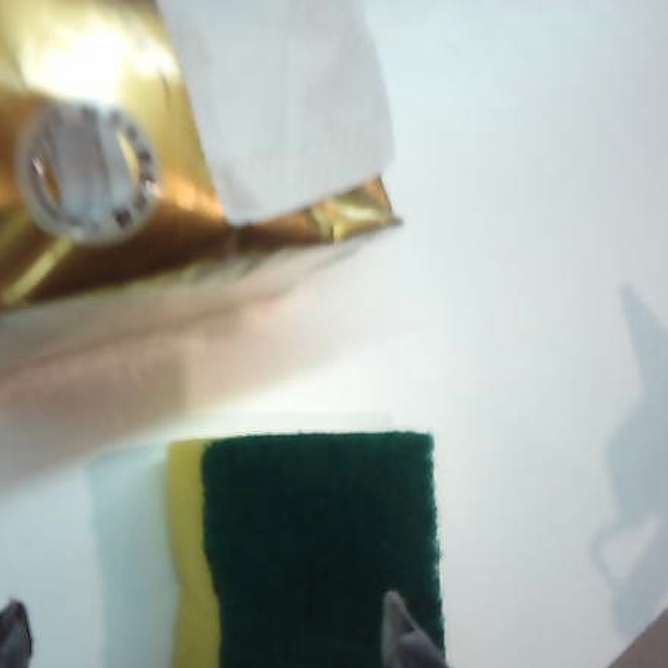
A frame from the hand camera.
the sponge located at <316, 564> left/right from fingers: 2 cm right.
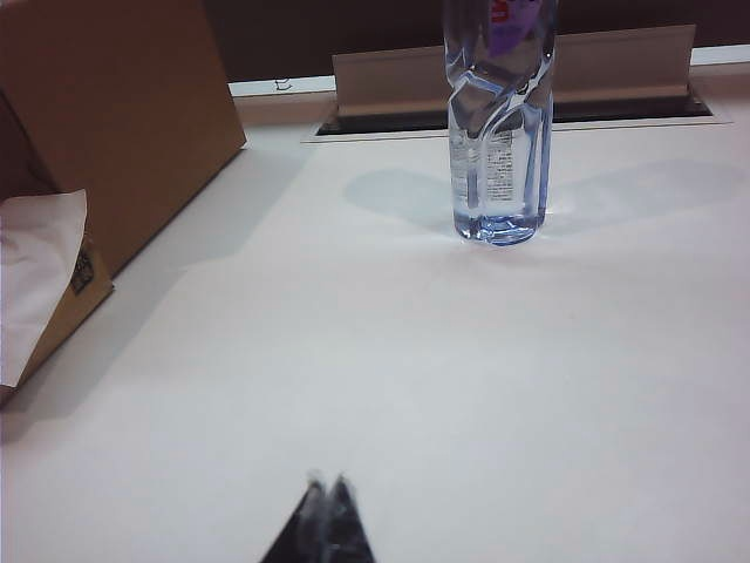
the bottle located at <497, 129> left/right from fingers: 7 cm right.
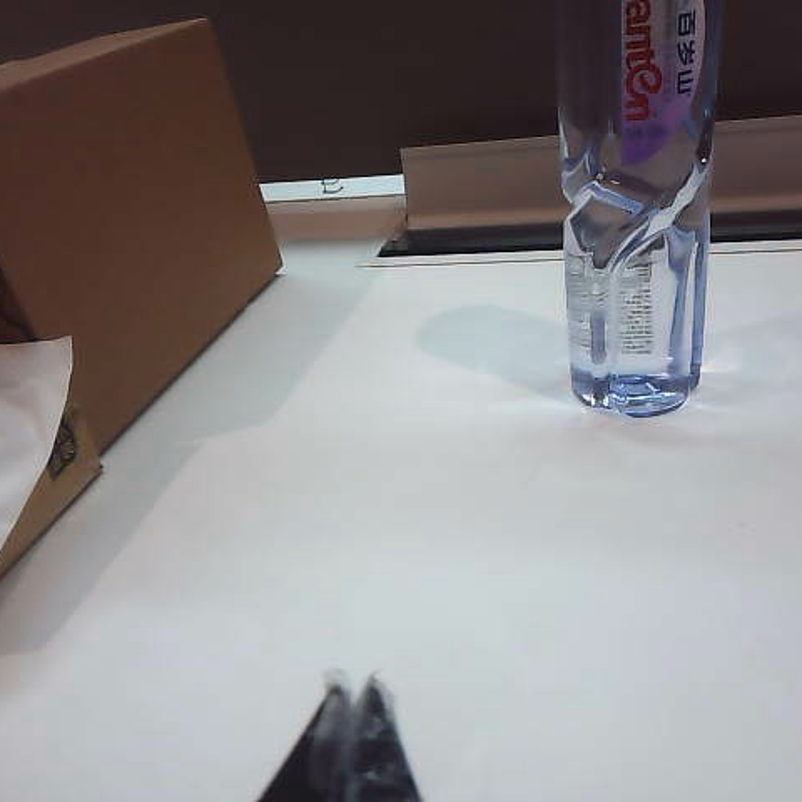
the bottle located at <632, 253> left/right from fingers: 9 cm right.
